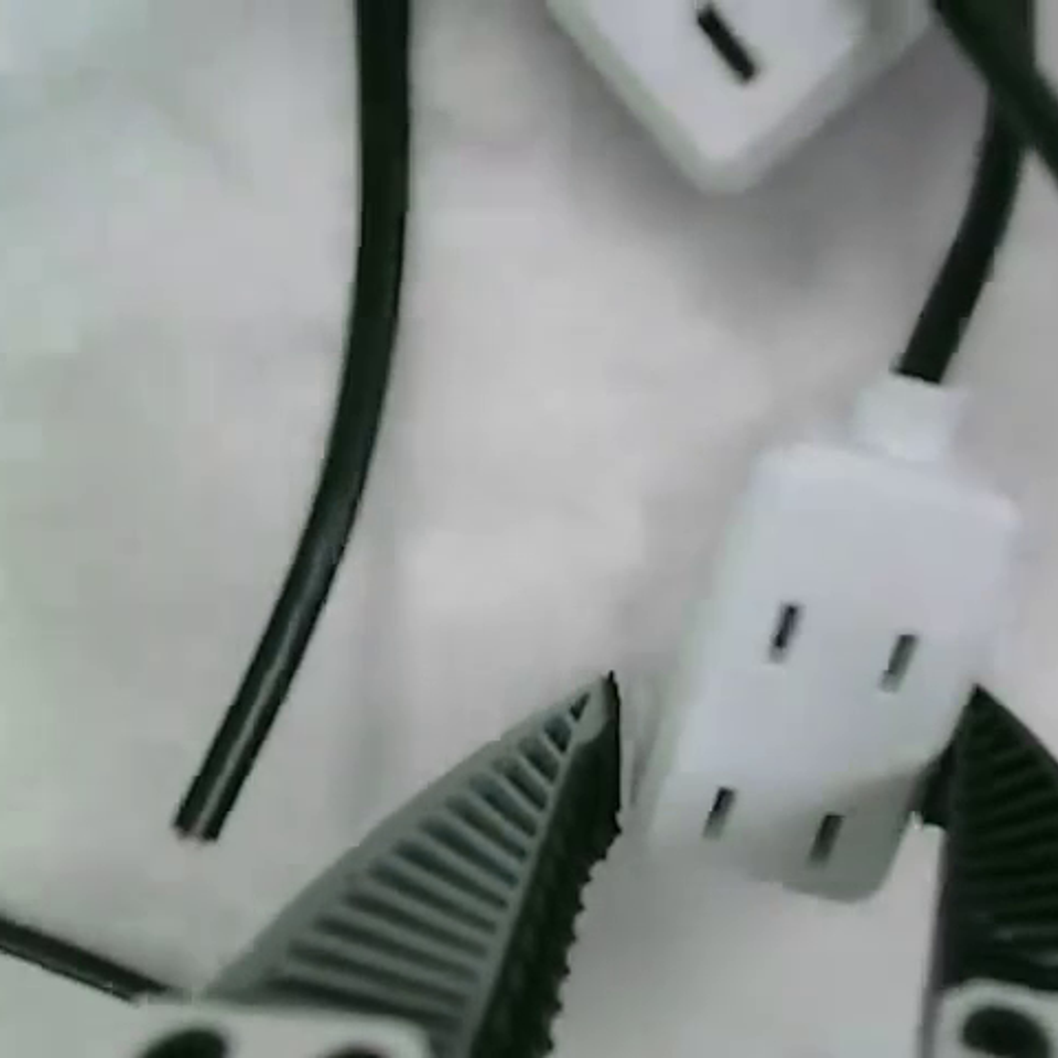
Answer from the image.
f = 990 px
The white outlet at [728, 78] lands on which side, left or right, if the image is flipped top-to-bottom? -> right
Does the white outlet come before or after the image centre in a left-to-right scan? -> after
If the centre marker had to be moved to sit on the white two-prong plug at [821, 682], should the marker go right or left? -> right
